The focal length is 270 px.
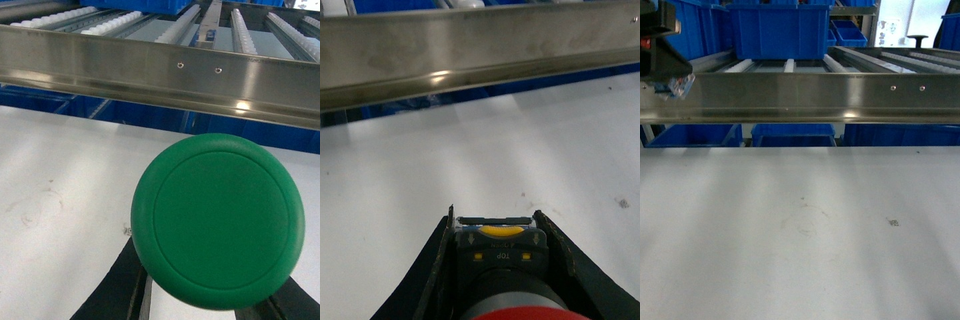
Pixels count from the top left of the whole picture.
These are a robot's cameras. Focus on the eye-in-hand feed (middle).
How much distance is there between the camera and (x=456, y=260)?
3.16 inches

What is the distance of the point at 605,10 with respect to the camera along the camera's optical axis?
12.71 inches

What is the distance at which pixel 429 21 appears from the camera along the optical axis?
0.244m

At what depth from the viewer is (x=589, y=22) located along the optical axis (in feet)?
1.072

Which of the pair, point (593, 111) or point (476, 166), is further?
point (593, 111)

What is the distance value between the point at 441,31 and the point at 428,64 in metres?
0.040

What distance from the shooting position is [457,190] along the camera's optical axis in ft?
1.174

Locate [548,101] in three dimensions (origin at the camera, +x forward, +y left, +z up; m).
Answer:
(0.473, -0.120, 0.104)

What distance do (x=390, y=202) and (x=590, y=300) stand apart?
0.994ft

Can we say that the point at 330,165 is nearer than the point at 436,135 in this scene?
Yes

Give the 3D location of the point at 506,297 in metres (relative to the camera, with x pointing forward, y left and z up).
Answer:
(0.067, -0.007, -0.035)

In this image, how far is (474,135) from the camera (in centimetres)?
40.6

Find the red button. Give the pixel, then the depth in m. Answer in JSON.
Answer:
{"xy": [502, 248], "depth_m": 0.080}

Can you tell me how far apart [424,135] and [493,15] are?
0.615 feet

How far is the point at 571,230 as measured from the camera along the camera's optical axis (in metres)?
0.364

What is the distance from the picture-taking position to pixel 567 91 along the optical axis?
495 millimetres

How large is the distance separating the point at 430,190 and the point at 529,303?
11.65 inches

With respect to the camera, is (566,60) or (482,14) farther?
(566,60)
